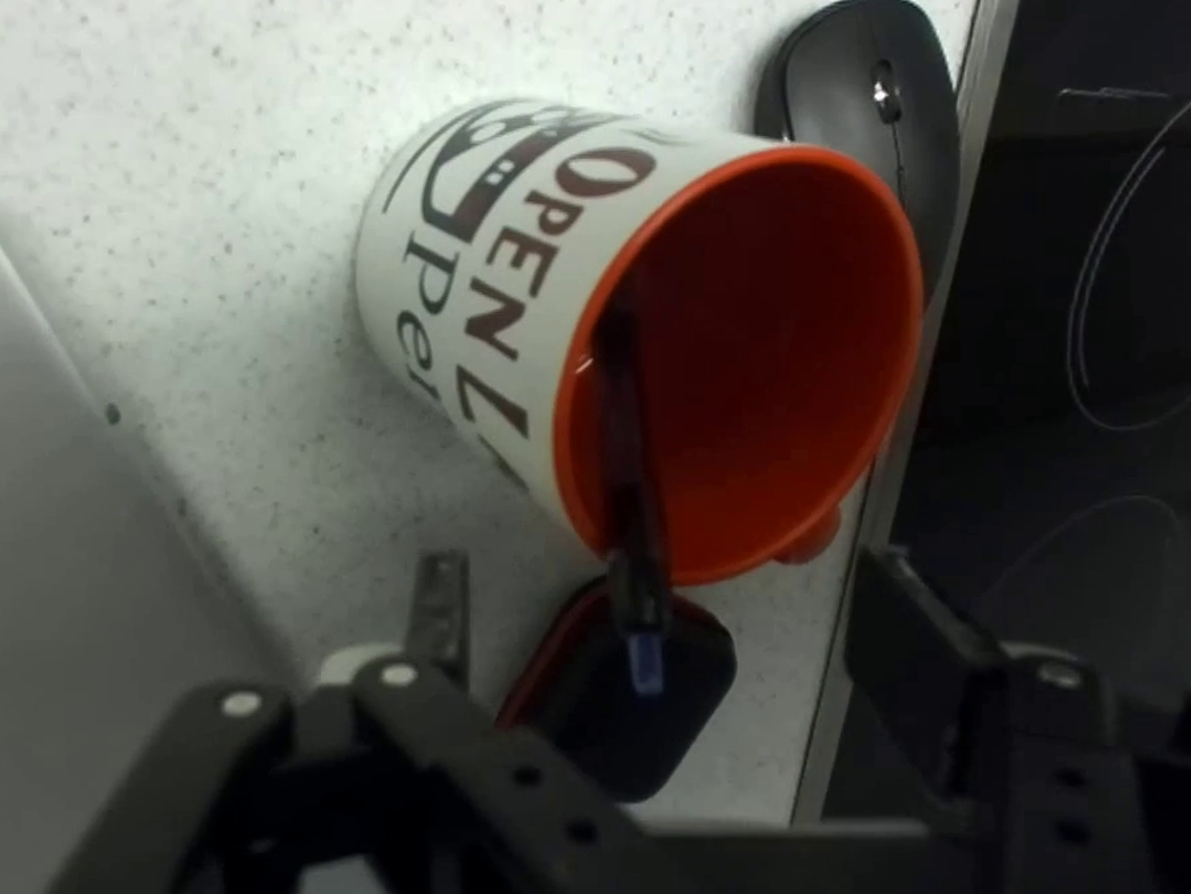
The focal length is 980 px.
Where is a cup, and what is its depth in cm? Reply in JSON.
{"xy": [550, 204], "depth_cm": 17.2}
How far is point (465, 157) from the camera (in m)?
0.203
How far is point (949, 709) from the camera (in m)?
0.132
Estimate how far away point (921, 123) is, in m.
0.266
